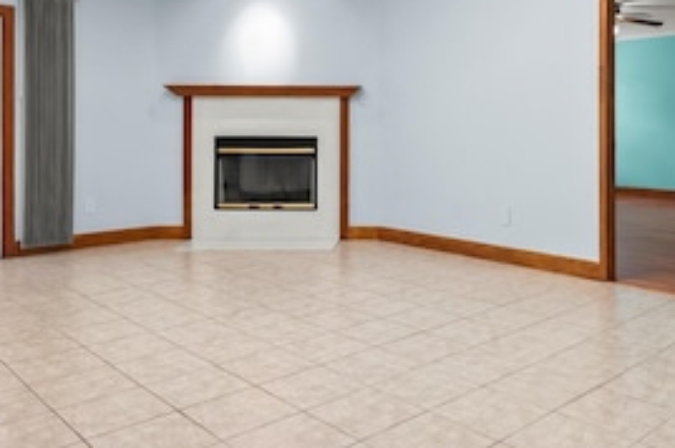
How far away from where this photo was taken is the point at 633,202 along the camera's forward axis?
9.10m

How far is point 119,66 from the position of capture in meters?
6.51

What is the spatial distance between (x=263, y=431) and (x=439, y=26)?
3.95 meters

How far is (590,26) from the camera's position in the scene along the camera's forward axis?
4242 millimetres

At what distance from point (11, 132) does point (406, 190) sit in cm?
349

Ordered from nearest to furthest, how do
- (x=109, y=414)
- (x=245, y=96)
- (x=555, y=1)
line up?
(x=109, y=414) → (x=555, y=1) → (x=245, y=96)

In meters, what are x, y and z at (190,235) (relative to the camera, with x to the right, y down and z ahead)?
(-1.39, 0.06, 6.71)

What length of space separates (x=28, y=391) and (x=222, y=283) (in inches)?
77.0

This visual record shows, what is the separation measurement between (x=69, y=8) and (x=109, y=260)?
234 cm

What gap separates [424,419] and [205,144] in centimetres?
447

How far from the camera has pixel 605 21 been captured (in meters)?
4.14

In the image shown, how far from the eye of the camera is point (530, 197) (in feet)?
15.9

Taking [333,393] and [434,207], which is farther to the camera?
[434,207]

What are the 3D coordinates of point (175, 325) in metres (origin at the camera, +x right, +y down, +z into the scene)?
(-0.86, 0.53, 3.85)

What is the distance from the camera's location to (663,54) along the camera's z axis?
31.0ft

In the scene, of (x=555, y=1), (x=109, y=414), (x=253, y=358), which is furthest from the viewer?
(x=555, y=1)

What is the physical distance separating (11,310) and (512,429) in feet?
10.4

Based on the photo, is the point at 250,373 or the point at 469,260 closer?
the point at 250,373

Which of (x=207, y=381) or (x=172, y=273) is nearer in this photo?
(x=207, y=381)

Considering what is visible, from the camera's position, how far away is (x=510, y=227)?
505 cm

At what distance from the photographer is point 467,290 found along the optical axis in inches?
172

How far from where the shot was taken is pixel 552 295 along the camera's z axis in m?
4.17

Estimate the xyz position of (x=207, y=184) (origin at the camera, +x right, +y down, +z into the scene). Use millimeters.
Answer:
(-1194, -414, 6458)
